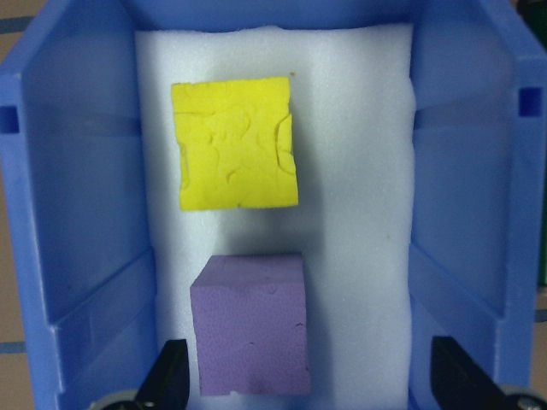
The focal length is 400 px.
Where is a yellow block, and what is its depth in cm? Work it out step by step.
Position in the image: (235, 143)
Edges: (229, 80), (239, 207)
Size in the image = sqrt((239 - 229)^2 + (207 - 80)^2) = 127 px
Real size: about 6.1 cm
Depth = focal length * real size / size in the image = 400 * 6.1 / 127 = 19.2 cm
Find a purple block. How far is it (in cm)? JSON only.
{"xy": [249, 325], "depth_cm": 20.4}
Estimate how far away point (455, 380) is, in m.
0.121
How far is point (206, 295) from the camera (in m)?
0.203
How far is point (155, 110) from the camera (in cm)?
25.0
